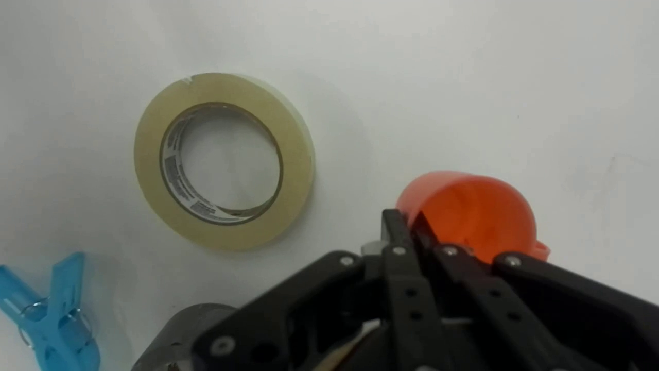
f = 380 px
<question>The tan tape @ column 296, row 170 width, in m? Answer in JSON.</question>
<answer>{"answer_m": 0.120}</answer>
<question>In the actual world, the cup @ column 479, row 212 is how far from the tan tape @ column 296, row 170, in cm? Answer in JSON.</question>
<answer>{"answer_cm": 11.3}</answer>
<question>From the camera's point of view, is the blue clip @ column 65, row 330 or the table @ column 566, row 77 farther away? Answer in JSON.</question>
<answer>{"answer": "blue clip"}</answer>
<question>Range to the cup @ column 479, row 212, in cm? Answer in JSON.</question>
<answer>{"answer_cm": 20.0}</answer>
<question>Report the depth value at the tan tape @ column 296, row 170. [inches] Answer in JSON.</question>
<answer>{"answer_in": 9.7}</answer>
